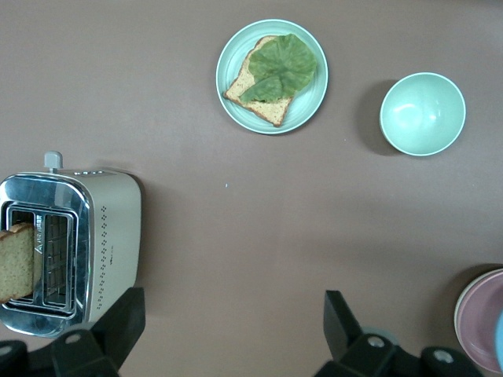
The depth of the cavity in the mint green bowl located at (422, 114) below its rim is 1.3 inches.
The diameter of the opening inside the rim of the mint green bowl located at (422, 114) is 5.0 inches.
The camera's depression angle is 83°.
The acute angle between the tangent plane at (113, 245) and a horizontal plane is 90°.
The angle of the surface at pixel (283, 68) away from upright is 85°.
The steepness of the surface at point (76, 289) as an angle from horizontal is 8°.
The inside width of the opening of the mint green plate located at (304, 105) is 7.6 inches.
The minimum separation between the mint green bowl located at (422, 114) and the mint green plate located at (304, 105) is 3.8 inches.
